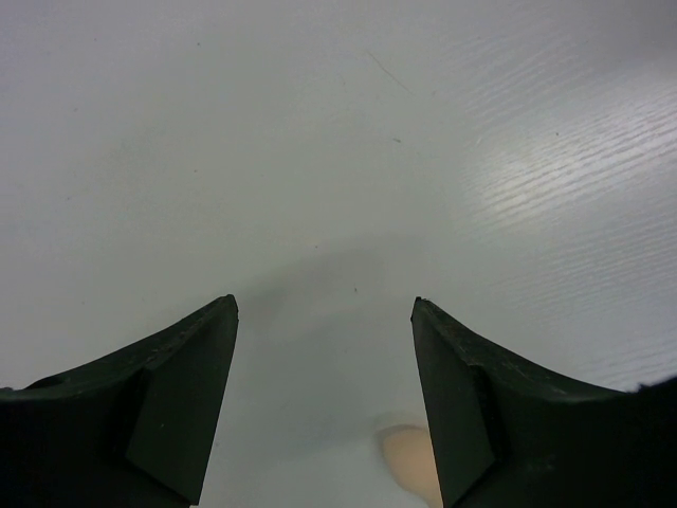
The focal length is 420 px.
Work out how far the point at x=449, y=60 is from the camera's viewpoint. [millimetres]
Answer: 236
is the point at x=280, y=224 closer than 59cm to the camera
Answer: yes
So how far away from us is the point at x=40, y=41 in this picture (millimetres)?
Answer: 297
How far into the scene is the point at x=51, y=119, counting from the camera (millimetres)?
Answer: 300
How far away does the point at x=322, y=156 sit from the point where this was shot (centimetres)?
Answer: 25.6
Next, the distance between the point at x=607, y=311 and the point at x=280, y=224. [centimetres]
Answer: 19.5
